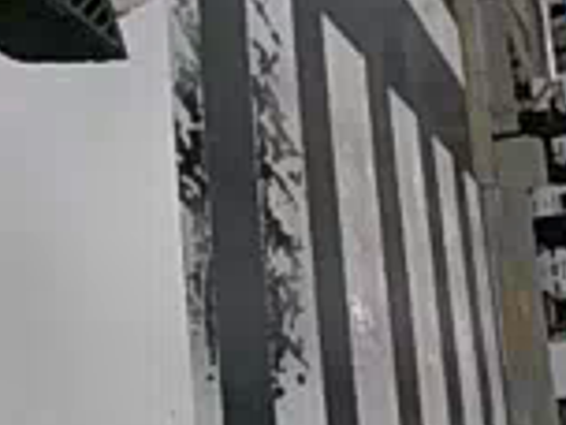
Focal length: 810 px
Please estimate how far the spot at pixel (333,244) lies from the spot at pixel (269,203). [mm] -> The distance of the spot at pixel (333,244) from the spot at pixel (269,203) is about 562 millimeters.
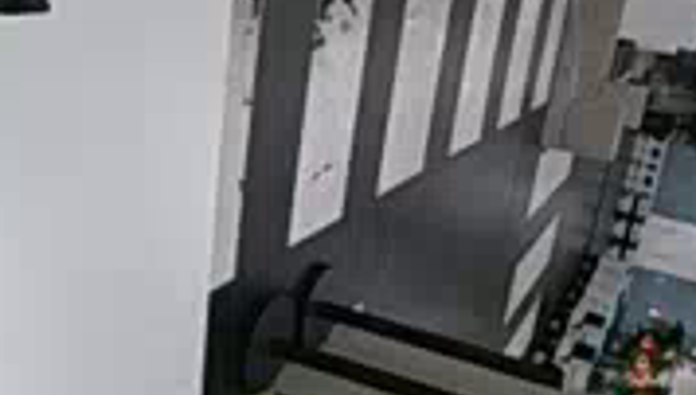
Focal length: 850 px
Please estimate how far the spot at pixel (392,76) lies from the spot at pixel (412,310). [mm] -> The distance of the spot at pixel (392,76) from the spot at pixel (412,310) is about 1534 millimeters.
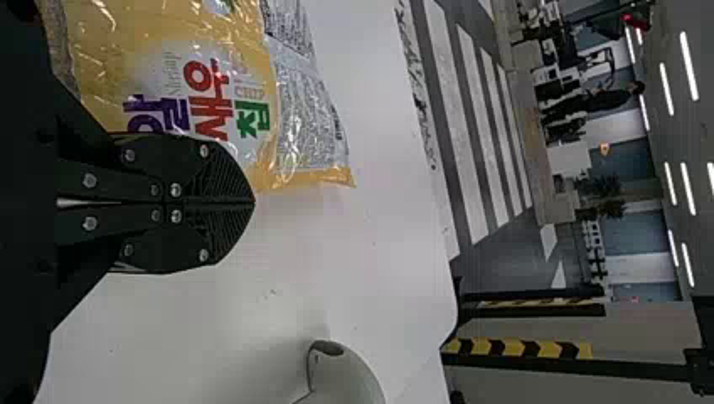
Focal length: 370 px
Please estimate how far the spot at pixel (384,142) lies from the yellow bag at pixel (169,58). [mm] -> The distance of the spot at pixel (384,142) from the yellow bag at pixel (169,58) is about 344 millimeters.
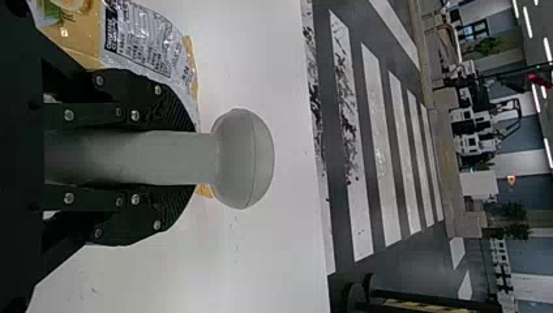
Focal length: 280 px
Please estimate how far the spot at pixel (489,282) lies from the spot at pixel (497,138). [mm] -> The distance of the spot at pixel (489,282) from the spot at pixel (497,138) is about 6079 millimeters.
